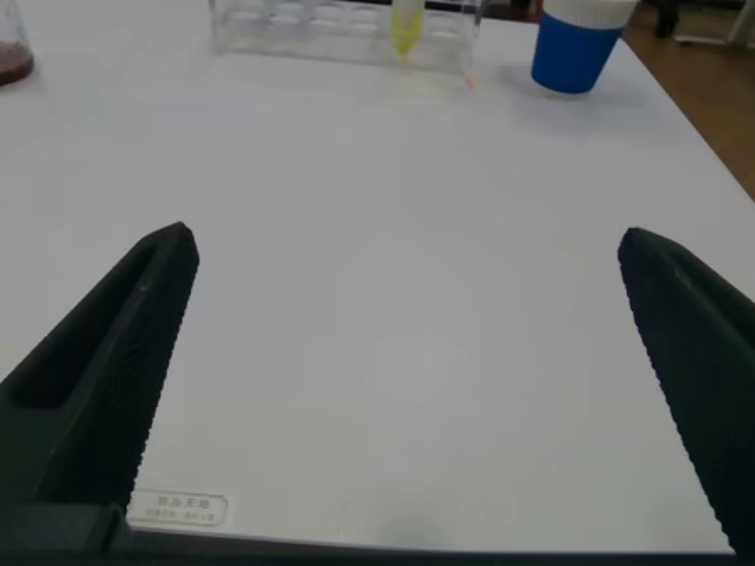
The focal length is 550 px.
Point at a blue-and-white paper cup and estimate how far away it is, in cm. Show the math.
Location: (592, 0)
Endpoints: (539, 27), (617, 39)
Apparent span = sqrt((617 - 539)**2 + (39 - 27)**2) = 79 px
Physical span ~ 6.5 cm
Depth = focal length * physical span / apparent span = 550 * 6.5 / 79 = 45.3 cm
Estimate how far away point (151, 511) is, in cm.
20.8
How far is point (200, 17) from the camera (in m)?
0.564
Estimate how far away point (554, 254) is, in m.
0.340
